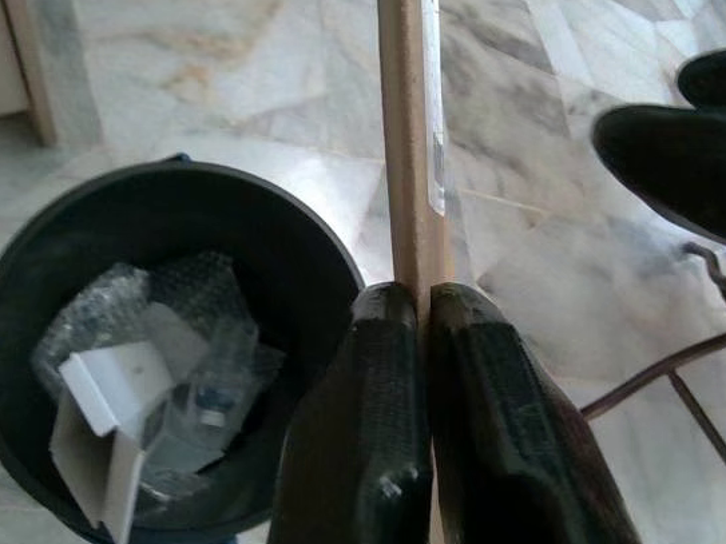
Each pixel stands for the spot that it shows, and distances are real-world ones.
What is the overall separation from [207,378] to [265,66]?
0.522m

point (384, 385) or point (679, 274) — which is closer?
point (384, 385)

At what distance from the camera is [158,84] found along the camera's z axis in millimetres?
795

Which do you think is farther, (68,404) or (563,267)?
(563,267)

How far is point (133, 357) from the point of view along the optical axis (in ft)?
1.593

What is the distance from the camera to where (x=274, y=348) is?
0.610 metres

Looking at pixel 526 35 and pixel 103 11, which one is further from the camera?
pixel 526 35

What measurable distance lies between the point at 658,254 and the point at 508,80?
1.553 feet

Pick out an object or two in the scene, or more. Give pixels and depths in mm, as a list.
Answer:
- small white carton (108, 412): 362 mm
- black rubbish bin (22, 280): 405 mm

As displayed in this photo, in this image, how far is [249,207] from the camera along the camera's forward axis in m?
0.489

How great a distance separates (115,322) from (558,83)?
1.004 metres

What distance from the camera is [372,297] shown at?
84 mm

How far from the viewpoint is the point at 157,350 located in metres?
0.577

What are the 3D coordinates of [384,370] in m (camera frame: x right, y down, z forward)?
(0.003, 0.012, 0.064)

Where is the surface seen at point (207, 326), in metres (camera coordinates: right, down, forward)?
(-0.174, 0.061, 0.613)

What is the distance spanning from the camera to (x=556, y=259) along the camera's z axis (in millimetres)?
987

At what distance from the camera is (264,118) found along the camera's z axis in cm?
84.3

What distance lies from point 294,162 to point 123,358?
1.520 ft
